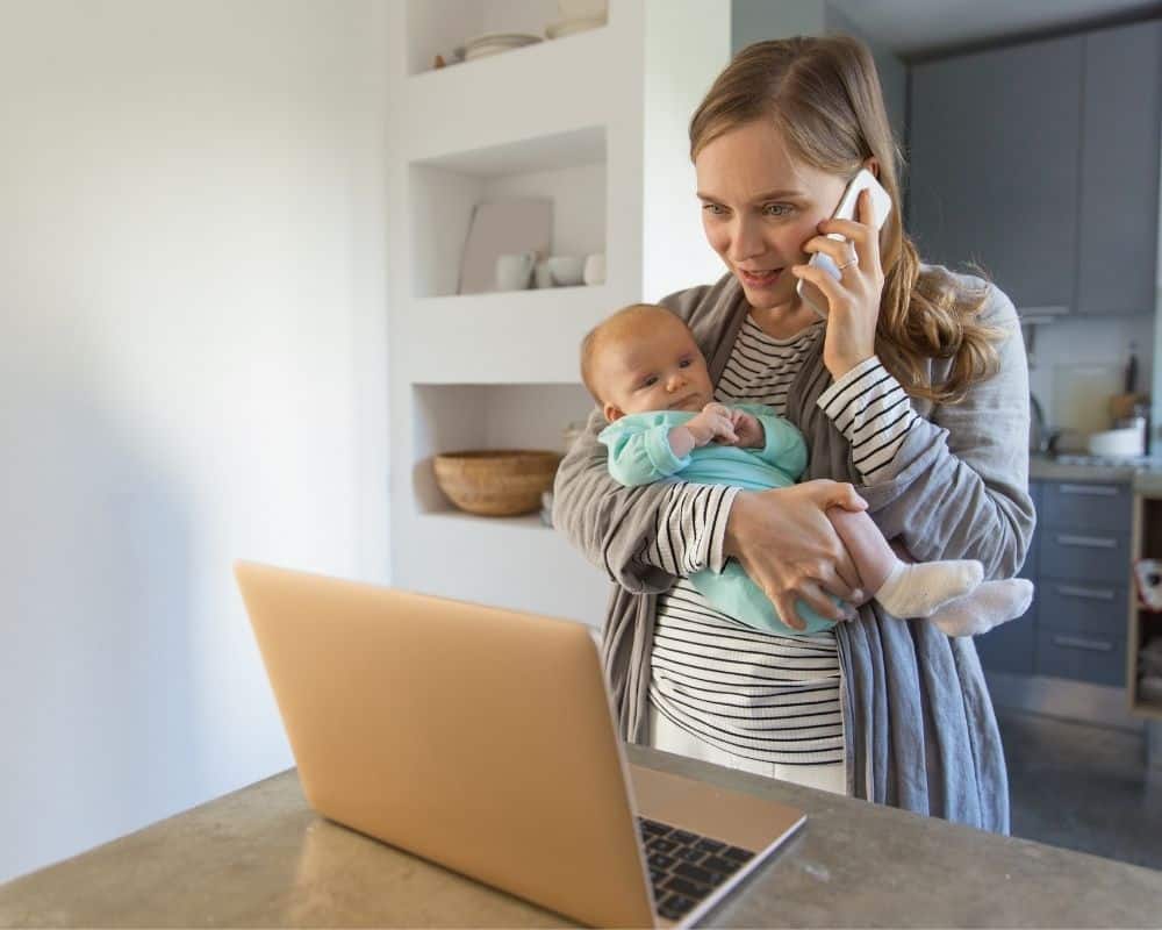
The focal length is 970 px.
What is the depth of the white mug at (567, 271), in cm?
249.6
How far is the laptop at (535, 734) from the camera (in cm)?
64.7
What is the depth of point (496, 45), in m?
2.469
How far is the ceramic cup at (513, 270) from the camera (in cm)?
258.4
